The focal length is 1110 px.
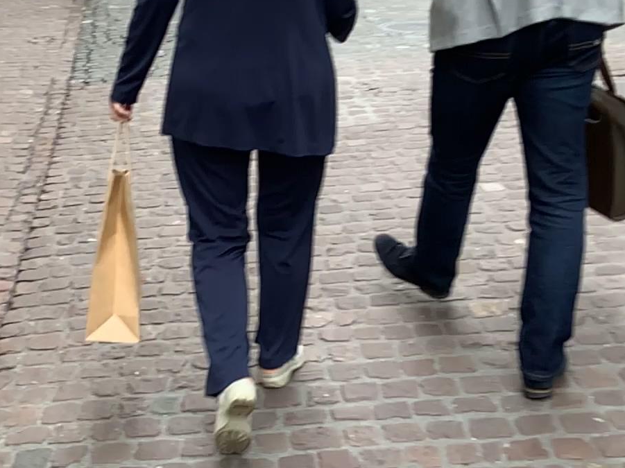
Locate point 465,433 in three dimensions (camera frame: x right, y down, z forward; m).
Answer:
(0.36, 0.47, 2.68)

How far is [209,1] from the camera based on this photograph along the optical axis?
241 centimetres

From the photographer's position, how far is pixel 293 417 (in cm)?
280

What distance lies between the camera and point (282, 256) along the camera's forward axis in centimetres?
272

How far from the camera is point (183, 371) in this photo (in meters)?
3.07

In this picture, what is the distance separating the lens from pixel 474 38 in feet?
8.55

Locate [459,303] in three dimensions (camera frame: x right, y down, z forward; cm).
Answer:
(43, 20, 331)

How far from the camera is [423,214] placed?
10.2ft

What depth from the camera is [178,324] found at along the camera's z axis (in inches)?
134

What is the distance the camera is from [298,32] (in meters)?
2.40

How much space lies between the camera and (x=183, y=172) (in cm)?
255
